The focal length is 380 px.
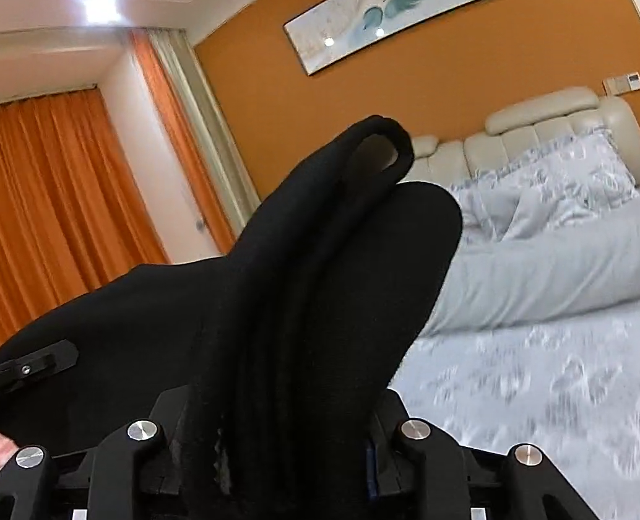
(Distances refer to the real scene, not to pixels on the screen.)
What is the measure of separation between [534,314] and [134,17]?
2637 mm

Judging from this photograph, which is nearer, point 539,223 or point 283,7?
point 539,223

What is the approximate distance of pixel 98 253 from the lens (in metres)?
2.280

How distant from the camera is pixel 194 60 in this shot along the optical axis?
2399 millimetres

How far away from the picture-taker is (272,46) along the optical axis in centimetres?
217.4

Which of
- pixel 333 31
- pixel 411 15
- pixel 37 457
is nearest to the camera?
pixel 37 457

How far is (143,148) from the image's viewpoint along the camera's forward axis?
2.395 meters

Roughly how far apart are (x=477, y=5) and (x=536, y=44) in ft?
1.206

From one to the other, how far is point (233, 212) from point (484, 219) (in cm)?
153.8

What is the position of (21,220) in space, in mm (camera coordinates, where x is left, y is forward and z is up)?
(1838, 1849, 257)

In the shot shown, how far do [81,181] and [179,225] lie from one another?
0.787 meters

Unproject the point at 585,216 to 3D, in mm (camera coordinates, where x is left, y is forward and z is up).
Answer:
(-898, 1060, 145)

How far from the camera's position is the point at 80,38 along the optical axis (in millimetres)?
1707

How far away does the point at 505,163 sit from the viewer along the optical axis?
156.0 centimetres

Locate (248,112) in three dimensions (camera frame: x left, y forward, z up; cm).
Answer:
(46.9, 243.9, 100.5)

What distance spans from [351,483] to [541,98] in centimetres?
202.1

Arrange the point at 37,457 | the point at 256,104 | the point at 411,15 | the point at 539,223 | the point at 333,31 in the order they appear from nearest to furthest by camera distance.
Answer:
1. the point at 37,457
2. the point at 539,223
3. the point at 411,15
4. the point at 333,31
5. the point at 256,104

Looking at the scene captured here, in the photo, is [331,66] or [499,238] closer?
[499,238]

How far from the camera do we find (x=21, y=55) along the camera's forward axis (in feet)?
4.617

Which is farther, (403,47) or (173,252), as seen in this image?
(173,252)

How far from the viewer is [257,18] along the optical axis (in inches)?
84.14

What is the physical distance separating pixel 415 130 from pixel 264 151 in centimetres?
103.6

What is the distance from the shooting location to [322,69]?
2.102 m
